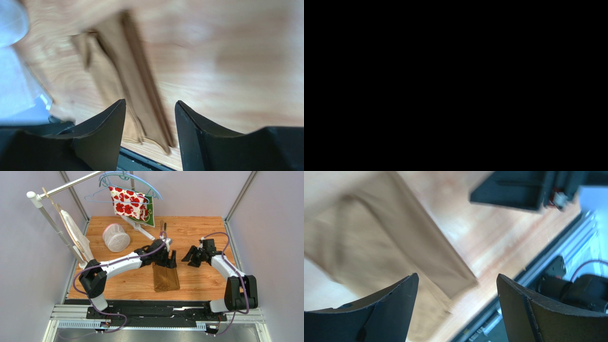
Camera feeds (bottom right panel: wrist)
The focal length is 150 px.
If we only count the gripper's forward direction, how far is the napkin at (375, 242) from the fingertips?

about 3.1 inches

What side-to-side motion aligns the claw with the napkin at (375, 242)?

left: 4.7 inches

